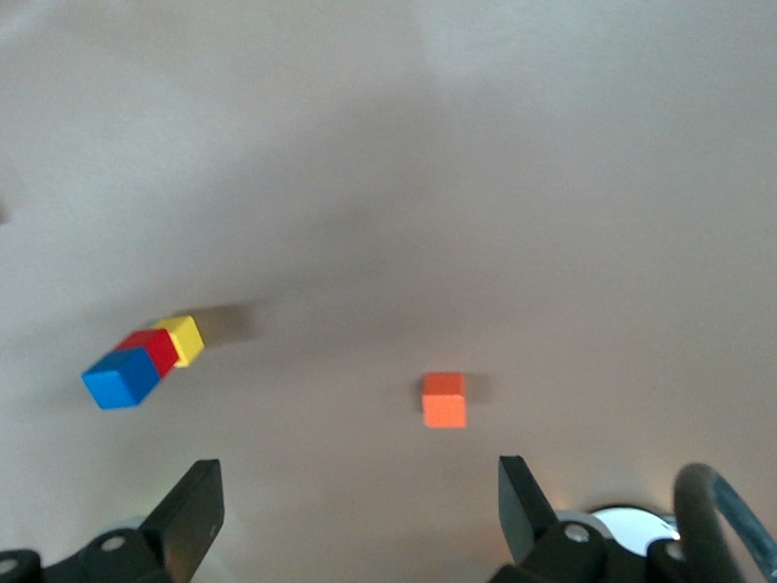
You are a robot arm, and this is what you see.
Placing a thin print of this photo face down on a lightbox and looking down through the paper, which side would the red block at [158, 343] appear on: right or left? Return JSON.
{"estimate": "right"}
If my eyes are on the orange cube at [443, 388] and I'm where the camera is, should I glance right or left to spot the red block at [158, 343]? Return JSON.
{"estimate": "left"}
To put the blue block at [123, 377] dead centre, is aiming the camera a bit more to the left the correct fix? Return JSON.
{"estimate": "yes"}
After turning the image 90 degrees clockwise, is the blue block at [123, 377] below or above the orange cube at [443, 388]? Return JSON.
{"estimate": "above"}
